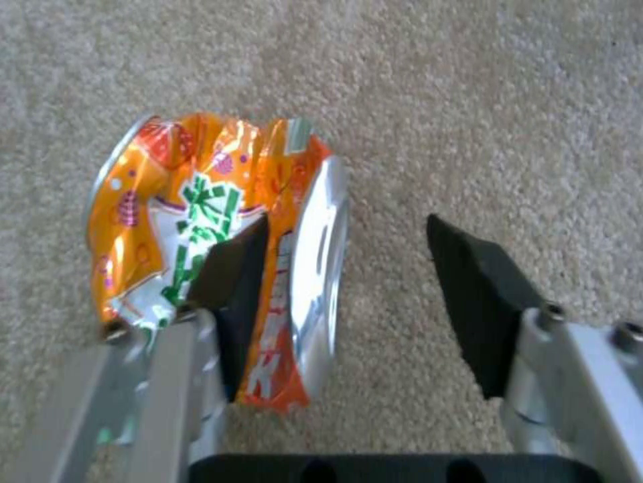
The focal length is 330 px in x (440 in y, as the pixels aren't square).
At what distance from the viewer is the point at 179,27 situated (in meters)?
0.18

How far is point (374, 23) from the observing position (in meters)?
0.18

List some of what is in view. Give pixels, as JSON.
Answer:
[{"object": "can", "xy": [181, 231]}]

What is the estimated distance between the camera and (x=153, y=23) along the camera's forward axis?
186mm
